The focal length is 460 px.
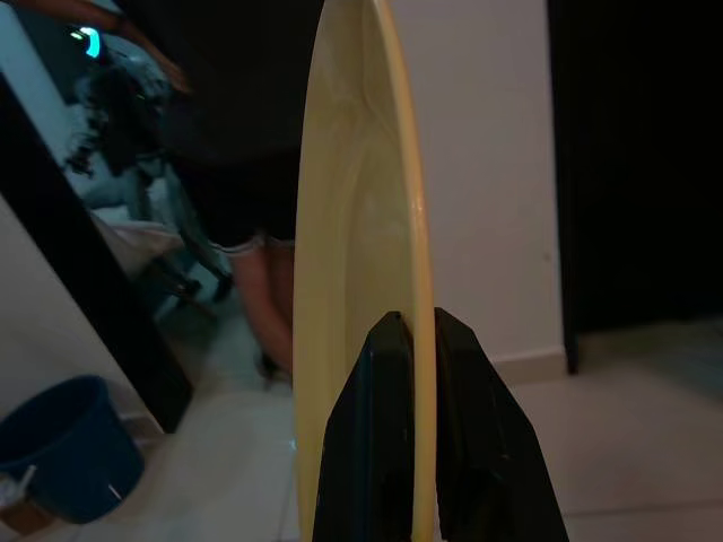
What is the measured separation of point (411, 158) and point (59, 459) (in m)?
1.180

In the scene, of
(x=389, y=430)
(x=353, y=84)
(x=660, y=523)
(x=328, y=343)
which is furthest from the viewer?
(x=660, y=523)

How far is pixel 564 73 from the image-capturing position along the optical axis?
0.811 metres

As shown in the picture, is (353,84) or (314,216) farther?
(314,216)

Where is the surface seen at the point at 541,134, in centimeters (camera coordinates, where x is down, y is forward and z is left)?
(-24.5, 86.0, -33.7)

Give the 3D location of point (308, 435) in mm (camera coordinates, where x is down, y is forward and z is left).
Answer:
(72, 193, 22)

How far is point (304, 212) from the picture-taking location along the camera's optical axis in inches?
8.22

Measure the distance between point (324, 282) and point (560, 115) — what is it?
80.1 centimetres

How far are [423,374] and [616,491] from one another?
999 millimetres

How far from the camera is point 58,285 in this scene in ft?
3.368

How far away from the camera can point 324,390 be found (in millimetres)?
197

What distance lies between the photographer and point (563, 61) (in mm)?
803

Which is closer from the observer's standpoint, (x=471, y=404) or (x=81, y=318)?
(x=471, y=404)

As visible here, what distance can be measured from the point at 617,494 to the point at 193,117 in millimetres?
1061

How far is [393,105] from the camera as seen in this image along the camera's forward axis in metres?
0.079

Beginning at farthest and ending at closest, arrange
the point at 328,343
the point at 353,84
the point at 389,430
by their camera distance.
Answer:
the point at 328,343 → the point at 353,84 → the point at 389,430

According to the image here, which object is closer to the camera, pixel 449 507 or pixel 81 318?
pixel 449 507

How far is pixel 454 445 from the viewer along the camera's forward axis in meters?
0.067

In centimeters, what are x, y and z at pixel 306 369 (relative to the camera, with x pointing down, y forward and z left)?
(4.6, 20.4, 2.4)

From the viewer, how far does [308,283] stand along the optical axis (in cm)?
20.5

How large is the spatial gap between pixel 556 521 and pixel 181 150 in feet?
3.077

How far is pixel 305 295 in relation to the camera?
0.678ft

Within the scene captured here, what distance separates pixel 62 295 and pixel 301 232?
3.479 ft
